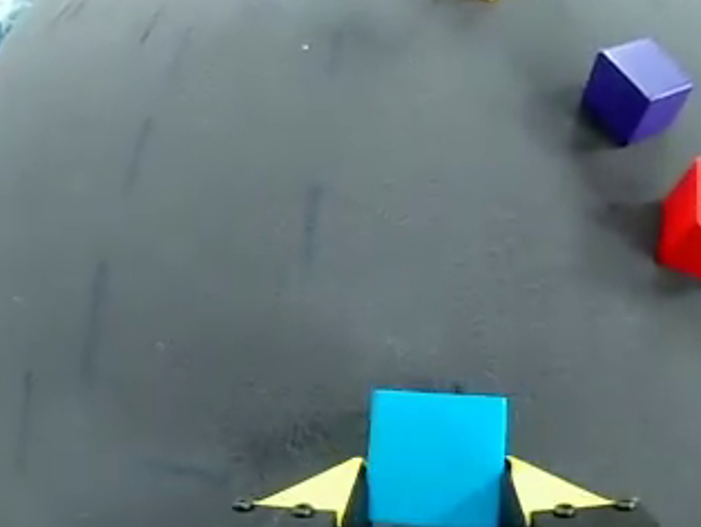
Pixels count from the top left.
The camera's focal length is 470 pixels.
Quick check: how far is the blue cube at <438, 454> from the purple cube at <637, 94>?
Approximately 14.3 centimeters
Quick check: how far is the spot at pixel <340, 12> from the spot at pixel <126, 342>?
Approximately 18.1 centimeters
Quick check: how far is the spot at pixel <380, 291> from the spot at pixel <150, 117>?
Approximately 14.1 centimeters
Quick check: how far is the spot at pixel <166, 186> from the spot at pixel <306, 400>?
Approximately 10.5 centimeters
